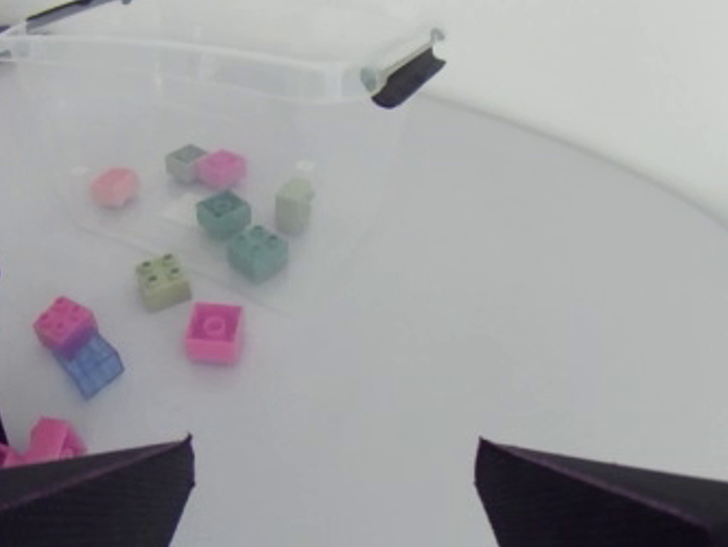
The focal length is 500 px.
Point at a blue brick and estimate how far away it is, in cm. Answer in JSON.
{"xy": [95, 364], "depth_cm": 26.4}
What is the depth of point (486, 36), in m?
0.541
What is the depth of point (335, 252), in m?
0.380
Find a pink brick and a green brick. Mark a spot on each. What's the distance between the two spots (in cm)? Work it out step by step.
Pink brick: at (217, 318), depth ≈ 29.8 cm
Green brick: at (165, 285), depth ≈ 31.6 cm
Offset across the image ≈ 4.7 cm
Depth offset = 31.6 - 29.8 = 1.8 cm
Distance = sqrt(offset across the image^2 + depth offset^2) = sqrt(4.7^2 + 1.8^2) = 5.0 cm
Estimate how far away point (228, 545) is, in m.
0.226
